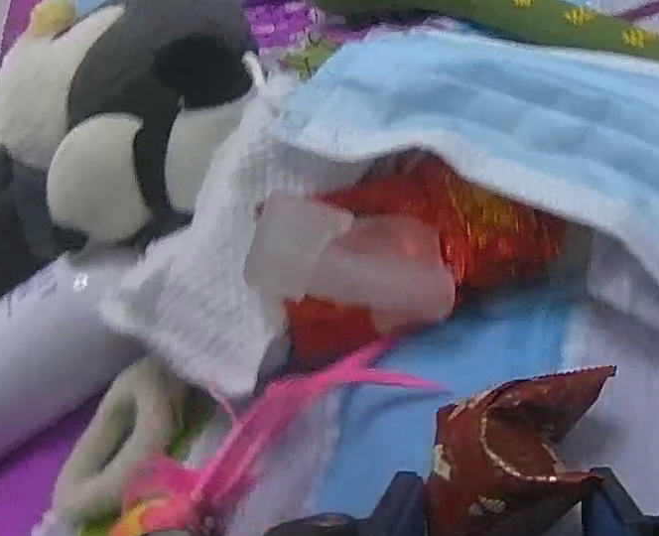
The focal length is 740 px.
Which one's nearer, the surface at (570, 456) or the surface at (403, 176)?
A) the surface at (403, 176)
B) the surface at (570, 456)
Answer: B)
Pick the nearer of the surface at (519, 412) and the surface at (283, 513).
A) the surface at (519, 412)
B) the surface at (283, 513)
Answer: A)
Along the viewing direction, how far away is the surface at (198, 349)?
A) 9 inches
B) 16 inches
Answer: A)
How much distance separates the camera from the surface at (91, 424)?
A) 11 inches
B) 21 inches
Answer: A)
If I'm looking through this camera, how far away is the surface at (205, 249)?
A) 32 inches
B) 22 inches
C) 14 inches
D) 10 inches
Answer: D)
